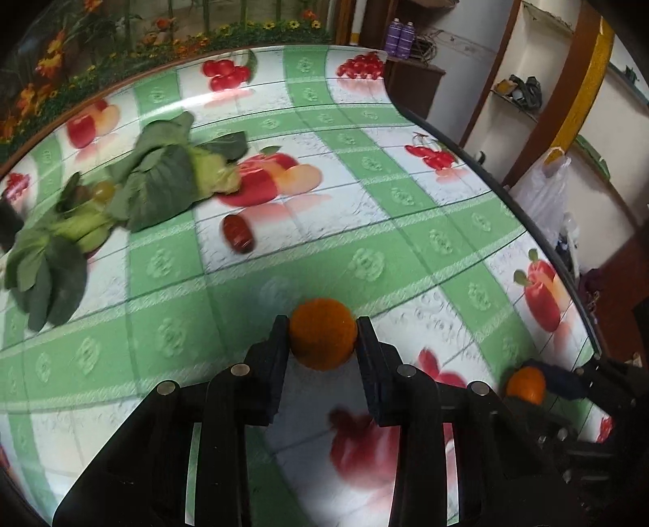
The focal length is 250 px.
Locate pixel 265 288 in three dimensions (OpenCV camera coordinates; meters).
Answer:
(-0.032, 0.014, 0.142)

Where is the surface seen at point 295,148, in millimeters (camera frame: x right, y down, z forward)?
(-26, -114, 225)

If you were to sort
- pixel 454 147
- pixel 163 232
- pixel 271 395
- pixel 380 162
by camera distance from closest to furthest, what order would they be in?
pixel 271 395
pixel 163 232
pixel 380 162
pixel 454 147

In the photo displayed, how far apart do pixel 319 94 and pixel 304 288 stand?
282 millimetres

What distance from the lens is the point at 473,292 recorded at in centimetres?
15.7

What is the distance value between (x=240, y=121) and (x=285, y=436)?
0.30 m

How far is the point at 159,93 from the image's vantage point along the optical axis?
0.20 metres

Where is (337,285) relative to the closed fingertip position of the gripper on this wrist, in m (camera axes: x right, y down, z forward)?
(0.010, -0.023, 0.018)

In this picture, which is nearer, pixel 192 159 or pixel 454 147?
pixel 192 159

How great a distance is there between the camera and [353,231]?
6.81 inches

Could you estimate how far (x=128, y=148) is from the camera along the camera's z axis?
0.685 feet

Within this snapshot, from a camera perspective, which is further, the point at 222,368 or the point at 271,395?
the point at 222,368

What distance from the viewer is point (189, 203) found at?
0.527 ft

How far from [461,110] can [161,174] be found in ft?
5.00

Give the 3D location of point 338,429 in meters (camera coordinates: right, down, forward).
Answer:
(0.008, 0.081, 0.104)

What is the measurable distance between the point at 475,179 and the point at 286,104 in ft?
0.82

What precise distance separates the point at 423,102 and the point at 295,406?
1569 millimetres

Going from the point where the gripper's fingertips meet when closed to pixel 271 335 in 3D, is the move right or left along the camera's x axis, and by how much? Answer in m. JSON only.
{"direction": "left", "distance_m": 0.021}

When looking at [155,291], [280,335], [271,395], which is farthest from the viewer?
[155,291]

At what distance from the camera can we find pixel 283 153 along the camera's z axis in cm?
21.9

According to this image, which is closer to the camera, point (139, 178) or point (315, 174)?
point (139, 178)

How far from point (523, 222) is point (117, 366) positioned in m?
0.38

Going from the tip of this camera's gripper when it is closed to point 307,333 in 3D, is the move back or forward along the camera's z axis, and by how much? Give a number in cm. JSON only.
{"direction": "back", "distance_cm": 2.8}

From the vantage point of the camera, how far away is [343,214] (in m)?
0.18

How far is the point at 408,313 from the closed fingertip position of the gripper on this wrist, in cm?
5.4

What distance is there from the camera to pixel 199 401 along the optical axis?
0.07 meters

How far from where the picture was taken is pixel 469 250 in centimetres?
17.9
